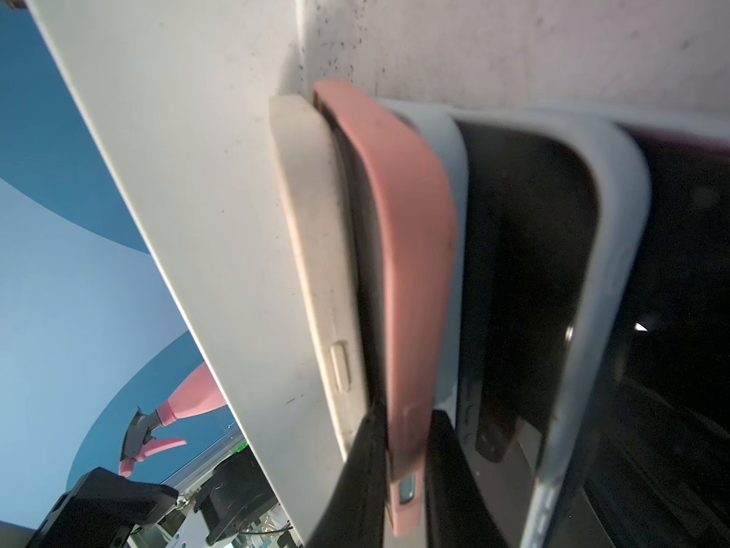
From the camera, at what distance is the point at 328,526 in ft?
0.193

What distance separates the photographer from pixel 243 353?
15.2 centimetres

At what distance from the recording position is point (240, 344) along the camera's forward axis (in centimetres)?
14.9

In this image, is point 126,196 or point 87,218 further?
point 87,218

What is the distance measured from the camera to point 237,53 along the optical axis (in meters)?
0.098

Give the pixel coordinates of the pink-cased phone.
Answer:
(404, 238)

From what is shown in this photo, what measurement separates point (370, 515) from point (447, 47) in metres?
0.101

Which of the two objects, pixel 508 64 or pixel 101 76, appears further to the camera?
pixel 101 76

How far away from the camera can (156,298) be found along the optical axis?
24.39 inches

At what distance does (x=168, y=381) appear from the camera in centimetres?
69.0

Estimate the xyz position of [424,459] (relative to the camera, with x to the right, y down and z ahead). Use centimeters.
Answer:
(1.4, 3.9, 7.1)

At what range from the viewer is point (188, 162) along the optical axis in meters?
0.109

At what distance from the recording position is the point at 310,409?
7.00 inches

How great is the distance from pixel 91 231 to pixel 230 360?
53.9 cm

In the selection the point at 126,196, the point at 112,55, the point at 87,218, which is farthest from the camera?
the point at 87,218

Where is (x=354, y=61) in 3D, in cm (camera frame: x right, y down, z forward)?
(-0.3, -6.5, 9.8)

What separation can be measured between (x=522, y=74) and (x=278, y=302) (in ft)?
0.413

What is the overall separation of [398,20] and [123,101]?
0.269 ft
